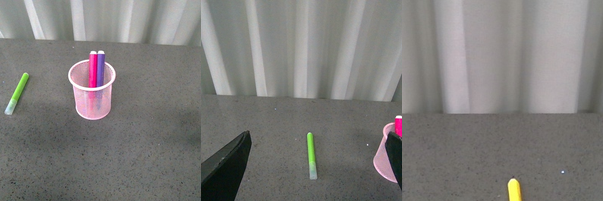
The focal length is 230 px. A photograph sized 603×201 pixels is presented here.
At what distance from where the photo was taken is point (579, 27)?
47.8 cm

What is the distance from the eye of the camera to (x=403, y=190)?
13.68 inches

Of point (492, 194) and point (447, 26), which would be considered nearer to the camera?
point (492, 194)

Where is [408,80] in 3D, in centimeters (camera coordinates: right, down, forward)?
(-22.5, -4.9, 51.3)

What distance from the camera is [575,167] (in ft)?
1.35

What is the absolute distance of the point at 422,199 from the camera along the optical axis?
0.34 metres

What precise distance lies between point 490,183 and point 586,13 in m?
0.38

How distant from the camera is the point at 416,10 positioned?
451mm

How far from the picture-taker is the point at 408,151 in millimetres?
424

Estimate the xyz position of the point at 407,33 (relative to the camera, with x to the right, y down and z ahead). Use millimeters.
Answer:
(-207, -146, 466)

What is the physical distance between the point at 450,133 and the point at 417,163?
0.322 feet

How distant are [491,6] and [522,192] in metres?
0.35

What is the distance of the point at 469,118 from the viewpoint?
516 mm

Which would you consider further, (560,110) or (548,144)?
(560,110)

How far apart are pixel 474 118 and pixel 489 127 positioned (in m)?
0.04

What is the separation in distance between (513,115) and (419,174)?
0.25 meters

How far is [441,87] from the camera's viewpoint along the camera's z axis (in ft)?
1.76

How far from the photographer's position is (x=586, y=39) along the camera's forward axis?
50.6cm

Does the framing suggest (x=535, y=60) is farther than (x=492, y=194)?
Yes

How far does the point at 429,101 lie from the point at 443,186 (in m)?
0.26

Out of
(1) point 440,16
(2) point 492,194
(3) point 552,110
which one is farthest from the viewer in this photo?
(3) point 552,110

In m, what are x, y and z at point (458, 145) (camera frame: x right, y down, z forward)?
(-0.089, 0.090, 0.447)

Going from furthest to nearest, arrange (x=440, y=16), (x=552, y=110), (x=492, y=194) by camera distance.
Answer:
(x=552, y=110) → (x=440, y=16) → (x=492, y=194)
